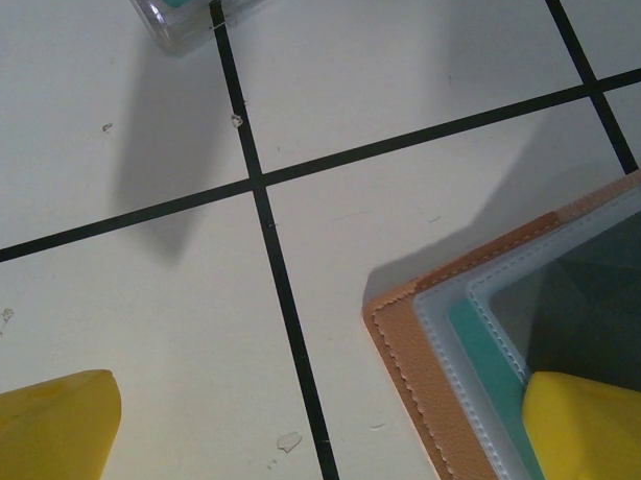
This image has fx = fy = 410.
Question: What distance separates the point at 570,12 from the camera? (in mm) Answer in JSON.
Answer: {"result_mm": 123}

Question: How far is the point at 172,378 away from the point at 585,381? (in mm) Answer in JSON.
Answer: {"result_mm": 98}

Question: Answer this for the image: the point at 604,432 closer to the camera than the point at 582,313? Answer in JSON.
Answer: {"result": true}

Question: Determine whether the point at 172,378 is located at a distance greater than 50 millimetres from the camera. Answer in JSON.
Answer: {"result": true}

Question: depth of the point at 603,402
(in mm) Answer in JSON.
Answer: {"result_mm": 76}

